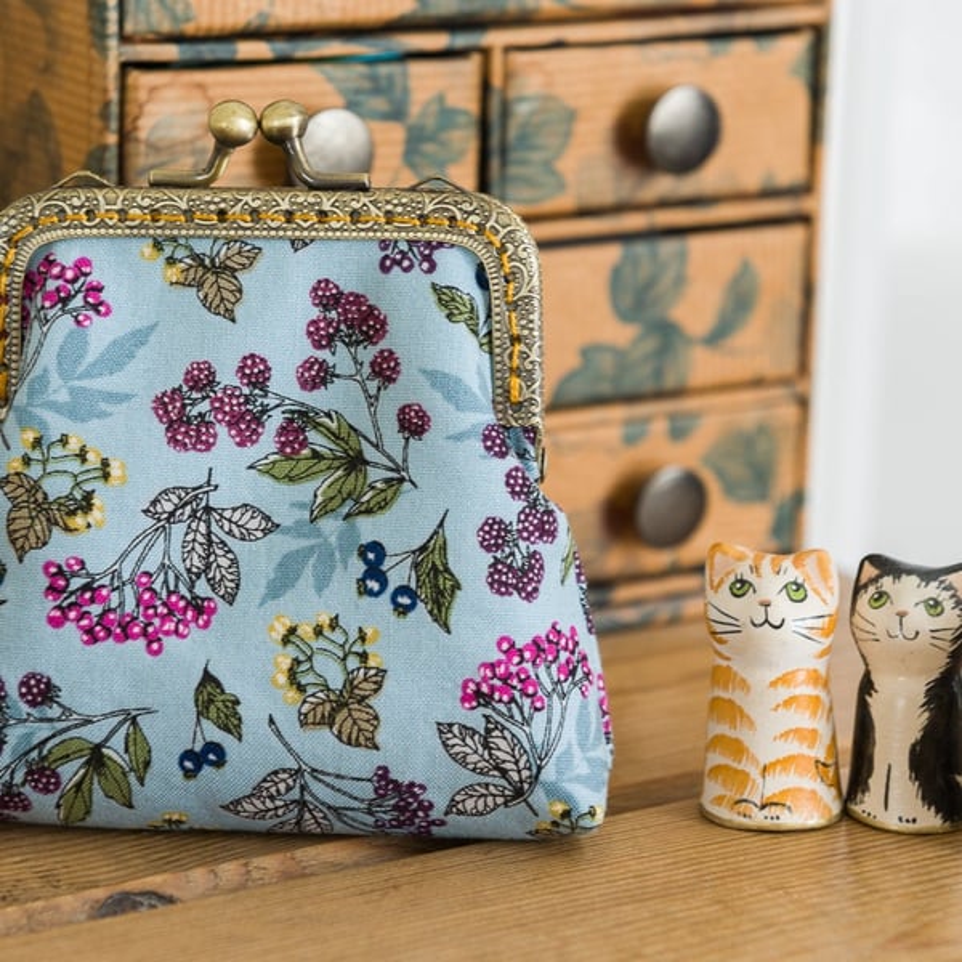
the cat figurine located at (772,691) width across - 2.4 centimeters
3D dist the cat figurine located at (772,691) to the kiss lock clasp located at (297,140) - 14.8 centimeters
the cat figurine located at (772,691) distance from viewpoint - 54.7 centimeters
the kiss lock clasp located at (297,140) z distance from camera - 56.3 centimeters
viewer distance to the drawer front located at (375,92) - 62.7 centimeters
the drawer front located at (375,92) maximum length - 8.0 centimeters
